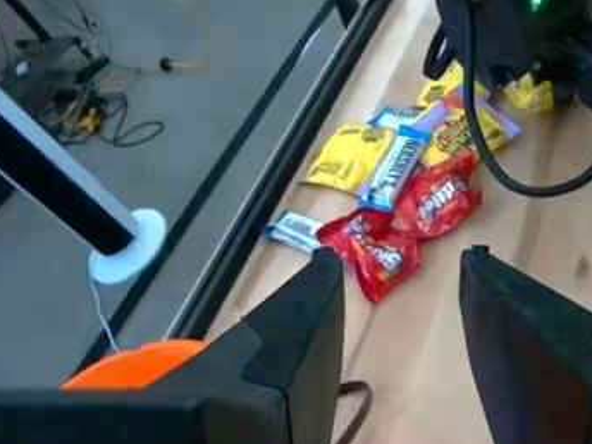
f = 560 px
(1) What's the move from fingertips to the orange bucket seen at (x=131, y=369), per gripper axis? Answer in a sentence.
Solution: In gripper coordinates, the offset from the fingertips to the orange bucket seen at (x=131, y=369) is 13.2 cm left, 14.8 cm down and 15.3 cm forward.
